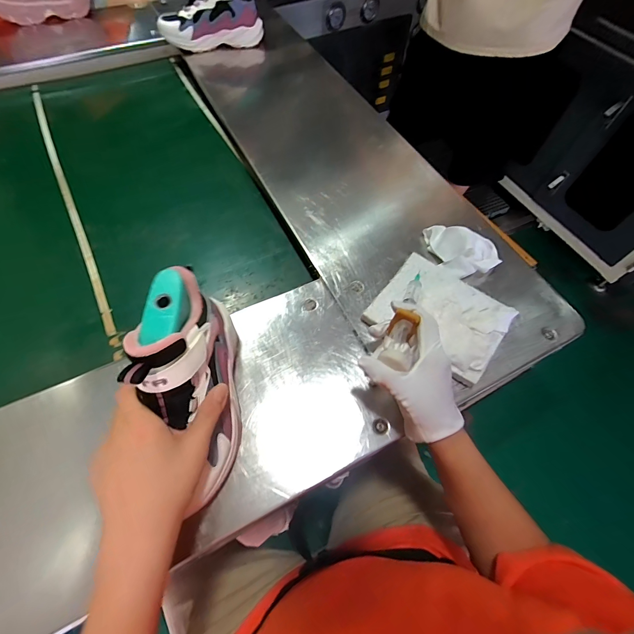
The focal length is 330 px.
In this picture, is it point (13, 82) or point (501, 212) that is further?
point (501, 212)

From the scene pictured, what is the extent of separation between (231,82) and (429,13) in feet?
1.737

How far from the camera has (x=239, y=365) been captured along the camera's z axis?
1.343ft

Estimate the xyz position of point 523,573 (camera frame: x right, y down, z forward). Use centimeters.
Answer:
(20.0, 24.8, 31.9)

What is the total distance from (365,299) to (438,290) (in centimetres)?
9.9

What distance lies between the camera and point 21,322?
600 millimetres

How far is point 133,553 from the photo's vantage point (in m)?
0.237

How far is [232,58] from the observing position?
79.3 centimetres

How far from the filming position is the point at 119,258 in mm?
521

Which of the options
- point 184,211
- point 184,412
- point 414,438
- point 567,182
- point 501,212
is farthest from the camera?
point 501,212

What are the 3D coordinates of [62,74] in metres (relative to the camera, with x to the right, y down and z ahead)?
(-0.600, -0.570, 0.776)

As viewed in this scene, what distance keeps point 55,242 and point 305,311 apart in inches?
26.57

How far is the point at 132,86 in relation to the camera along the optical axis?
82.1 cm

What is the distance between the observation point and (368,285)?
1.548ft

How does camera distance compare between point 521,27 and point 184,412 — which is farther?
point 521,27

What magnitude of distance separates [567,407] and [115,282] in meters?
1.159

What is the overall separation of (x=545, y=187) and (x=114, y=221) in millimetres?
1641

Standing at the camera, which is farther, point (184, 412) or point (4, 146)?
point (4, 146)

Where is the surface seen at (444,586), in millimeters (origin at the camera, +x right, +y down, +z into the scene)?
(100, 211, 259)

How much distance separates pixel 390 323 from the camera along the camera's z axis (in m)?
0.372

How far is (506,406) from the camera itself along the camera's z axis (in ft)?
3.300

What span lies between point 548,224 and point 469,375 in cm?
152.9

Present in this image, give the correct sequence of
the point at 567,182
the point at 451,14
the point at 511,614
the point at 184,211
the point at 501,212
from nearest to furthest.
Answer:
the point at 511,614
the point at 184,211
the point at 451,14
the point at 567,182
the point at 501,212
